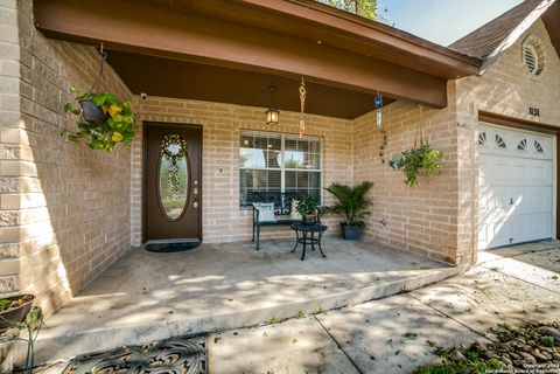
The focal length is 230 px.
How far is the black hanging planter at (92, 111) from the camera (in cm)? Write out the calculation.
Edge pixels: (80, 114), (105, 114)
Real span ≈ 20.1 cm
Span in pixels = 105 - 80 = 25 px
Depth = focal length * real span / span in pixels = 230 * 20.1 / 25 = 184.9 cm
